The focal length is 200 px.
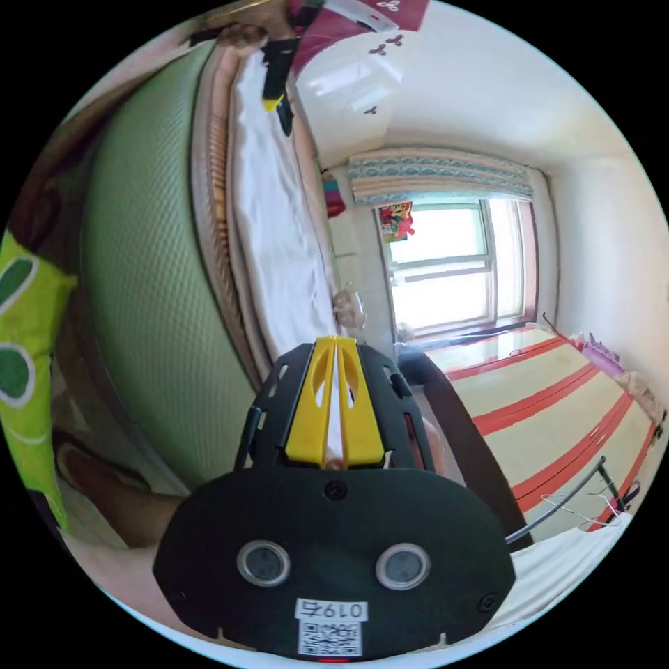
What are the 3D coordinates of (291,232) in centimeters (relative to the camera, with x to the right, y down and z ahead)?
(-11.4, -25.4, 42.4)

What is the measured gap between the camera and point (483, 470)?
0.850 metres

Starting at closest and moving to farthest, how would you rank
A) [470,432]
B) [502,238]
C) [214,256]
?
[214,256]
[470,432]
[502,238]

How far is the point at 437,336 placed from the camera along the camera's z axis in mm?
2822

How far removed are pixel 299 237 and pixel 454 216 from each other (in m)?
2.969

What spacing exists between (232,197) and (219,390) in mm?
264

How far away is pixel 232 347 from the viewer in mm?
219

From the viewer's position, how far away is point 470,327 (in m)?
2.799

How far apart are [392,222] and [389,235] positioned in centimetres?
17.1

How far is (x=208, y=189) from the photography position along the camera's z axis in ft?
0.568

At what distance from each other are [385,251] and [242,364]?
2.395 metres

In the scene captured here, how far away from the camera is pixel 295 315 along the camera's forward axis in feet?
1.361

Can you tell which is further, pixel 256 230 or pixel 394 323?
pixel 394 323

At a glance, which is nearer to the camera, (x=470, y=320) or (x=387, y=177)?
(x=387, y=177)

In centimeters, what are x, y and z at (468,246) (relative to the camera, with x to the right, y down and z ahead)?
(198.3, -139.9, 241.1)

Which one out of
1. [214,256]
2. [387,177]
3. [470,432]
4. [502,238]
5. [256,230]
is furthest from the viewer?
[502,238]

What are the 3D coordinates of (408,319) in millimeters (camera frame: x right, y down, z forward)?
(1050, -280, 2828)

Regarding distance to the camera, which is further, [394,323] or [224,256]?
[394,323]

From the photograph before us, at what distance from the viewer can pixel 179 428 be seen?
173 mm

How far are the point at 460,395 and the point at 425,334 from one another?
1.677 metres

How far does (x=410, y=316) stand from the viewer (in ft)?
9.243

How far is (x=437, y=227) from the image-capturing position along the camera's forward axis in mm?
2330

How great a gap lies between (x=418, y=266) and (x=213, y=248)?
279.4cm
